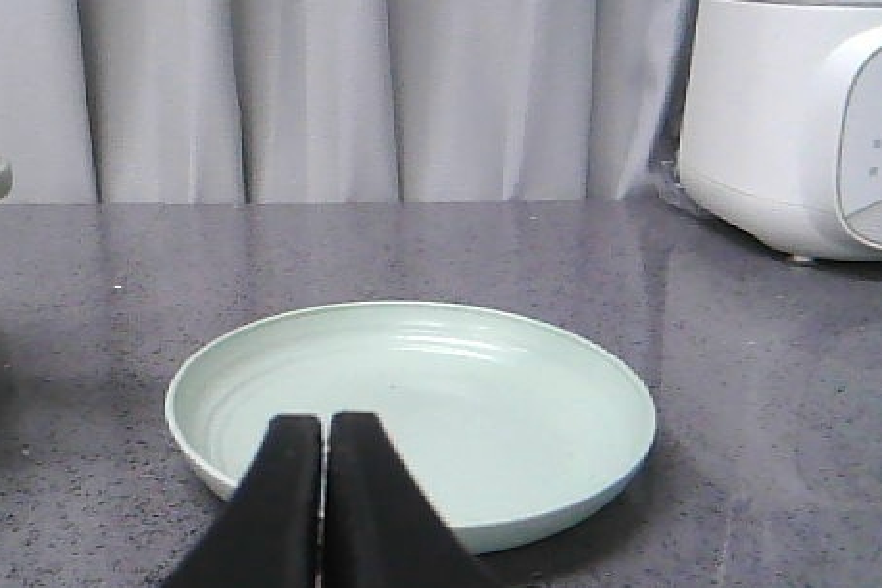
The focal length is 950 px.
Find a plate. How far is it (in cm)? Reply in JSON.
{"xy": [521, 427], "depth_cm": 40.5}
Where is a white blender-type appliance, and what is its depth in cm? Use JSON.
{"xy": [811, 125], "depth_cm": 57.2}
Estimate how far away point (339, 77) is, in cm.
76.1
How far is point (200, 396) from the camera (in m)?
0.413
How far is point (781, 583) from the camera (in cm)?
32.1
